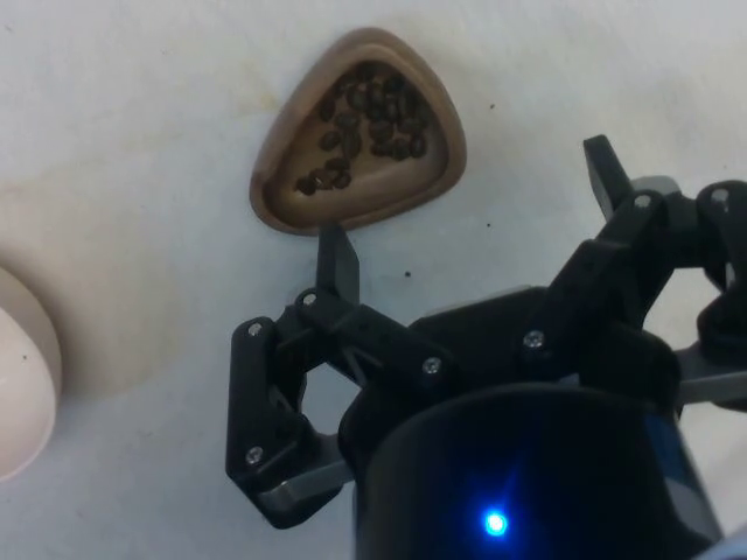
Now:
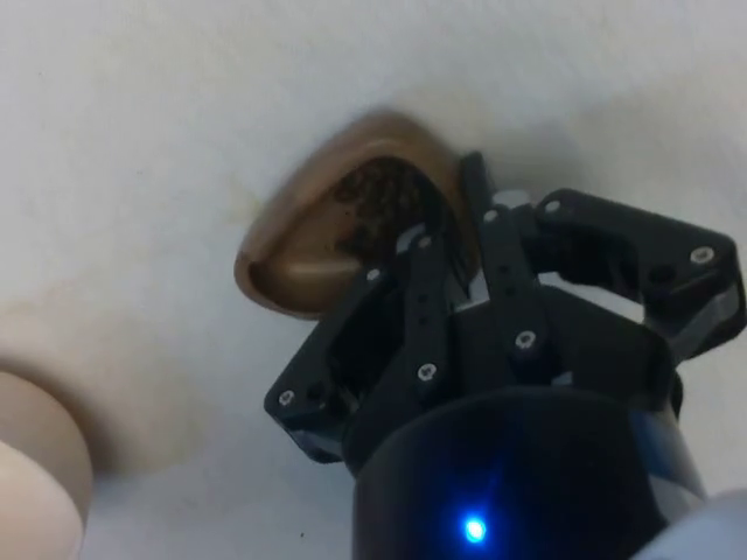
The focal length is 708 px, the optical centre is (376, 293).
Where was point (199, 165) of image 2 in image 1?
[223, 52]
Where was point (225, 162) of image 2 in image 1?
[249, 52]
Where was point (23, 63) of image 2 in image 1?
out of view
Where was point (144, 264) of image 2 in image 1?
[150, 152]
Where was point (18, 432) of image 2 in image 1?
[6, 301]
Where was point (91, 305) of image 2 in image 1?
[87, 193]
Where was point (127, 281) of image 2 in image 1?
[130, 170]
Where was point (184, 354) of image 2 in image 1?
[172, 255]
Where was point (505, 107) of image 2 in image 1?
[501, 24]
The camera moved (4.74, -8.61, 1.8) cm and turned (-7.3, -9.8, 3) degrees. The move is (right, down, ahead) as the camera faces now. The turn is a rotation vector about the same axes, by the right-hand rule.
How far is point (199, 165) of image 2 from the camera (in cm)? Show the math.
Same point in image 1: (223, 52)
Lens distortion: small
Without the rotation = (223, 52) rotated by (7.3, 9.8, -3) degrees = (327, -41)
Disparity in y = -41 − 165 = -206 px
Pixels from centre = -41 − 293 = -334 px
Depth = (focal length × move down − pixels from centre × move ahead) ÷ disparity = (708 × (-8.61) − (-334) × 1.8) ÷ (-206) = (-6095.88 − (-601.2)) ÷ (-206) = -5494.68 ÷ (-206) = 26.7 cm
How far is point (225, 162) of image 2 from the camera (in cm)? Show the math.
Same point in image 1: (249, 52)
Lens distortion: small
Without the rotation = (249, 52) rotated by (7.3, 9.8, -3) degrees = (353, -44)
Disparity in y = -44 − 162 = -206 px
Pixels from centre = -44 − 293 = -337 px
Depth = (focal length × move down − pixels from centre × move ahead) ÷ disparity = (708 × (-8.61) − (-337) × 1.8) ÷ (-206) = (-6095.88 − (-606.6)) ÷ (-206) = -5489.28 ÷ (-206) = 26.6 cm
